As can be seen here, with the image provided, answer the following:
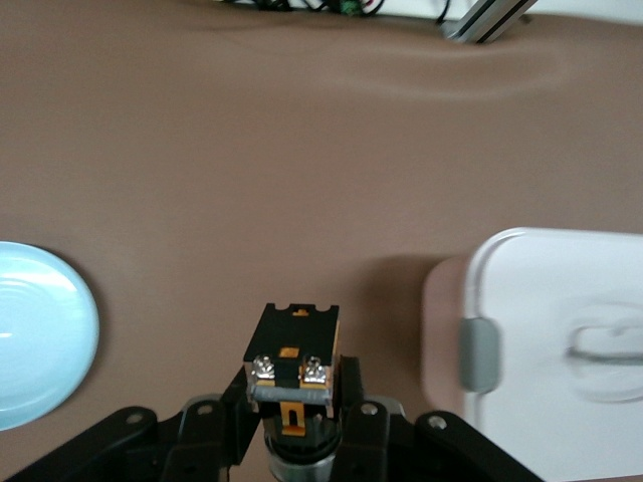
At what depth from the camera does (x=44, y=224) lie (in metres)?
0.41

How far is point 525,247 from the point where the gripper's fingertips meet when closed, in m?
0.29

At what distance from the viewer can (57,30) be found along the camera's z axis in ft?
1.41

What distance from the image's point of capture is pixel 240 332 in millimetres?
449

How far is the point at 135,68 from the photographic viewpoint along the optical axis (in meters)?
0.45

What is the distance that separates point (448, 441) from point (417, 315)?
1.349 ft

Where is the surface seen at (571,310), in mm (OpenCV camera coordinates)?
(236, 63, 370)

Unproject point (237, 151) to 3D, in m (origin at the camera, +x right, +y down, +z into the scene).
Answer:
(-0.104, -0.113, 0.465)

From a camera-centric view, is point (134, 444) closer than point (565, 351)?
Yes

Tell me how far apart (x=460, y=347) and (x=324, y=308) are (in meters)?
0.17

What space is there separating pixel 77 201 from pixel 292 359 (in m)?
0.41

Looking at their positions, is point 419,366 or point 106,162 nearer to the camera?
point 106,162

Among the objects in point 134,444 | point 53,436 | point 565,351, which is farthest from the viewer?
point 53,436

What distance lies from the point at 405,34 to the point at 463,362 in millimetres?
434

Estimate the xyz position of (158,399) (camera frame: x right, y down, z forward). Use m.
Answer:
(-0.182, 0.169, 0.424)

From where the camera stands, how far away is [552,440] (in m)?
0.35

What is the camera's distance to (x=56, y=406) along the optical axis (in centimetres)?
40.1

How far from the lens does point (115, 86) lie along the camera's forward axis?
44.0 cm

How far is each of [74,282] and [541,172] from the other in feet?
2.01

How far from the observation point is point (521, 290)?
1.178 ft

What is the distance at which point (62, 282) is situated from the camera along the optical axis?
401 millimetres

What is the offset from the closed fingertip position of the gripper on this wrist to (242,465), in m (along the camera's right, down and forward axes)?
(-0.083, 0.187, 0.273)

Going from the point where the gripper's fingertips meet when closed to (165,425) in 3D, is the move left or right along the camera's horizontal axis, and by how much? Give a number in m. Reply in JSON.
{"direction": "left", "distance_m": 0.037}

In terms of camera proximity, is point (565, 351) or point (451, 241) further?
point (451, 241)

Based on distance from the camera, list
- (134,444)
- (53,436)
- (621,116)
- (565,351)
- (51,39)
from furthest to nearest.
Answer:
(621,116) → (51,39) → (53,436) → (565,351) → (134,444)

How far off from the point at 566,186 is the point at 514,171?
89mm

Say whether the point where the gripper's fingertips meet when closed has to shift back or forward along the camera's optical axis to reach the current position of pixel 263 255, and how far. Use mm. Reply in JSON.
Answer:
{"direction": "forward", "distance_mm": 298}
